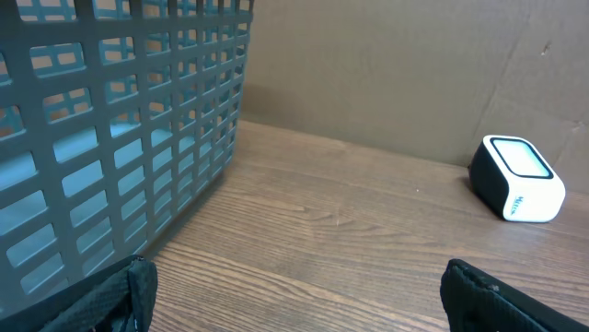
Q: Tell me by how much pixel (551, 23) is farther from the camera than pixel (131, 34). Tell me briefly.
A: 27.4 cm behind.
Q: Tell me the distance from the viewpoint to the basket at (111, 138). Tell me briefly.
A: The depth is 18.8 cm.
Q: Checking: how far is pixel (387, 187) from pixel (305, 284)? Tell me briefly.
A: Roughly 24.5 cm in a straight line.
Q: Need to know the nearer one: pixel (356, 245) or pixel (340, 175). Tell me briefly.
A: Should be pixel (356, 245).
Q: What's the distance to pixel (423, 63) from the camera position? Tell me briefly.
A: The depth is 52.8 cm.
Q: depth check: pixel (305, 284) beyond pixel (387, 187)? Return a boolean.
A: False
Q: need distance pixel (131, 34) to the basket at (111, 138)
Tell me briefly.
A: Roughly 6.5 cm in a straight line.
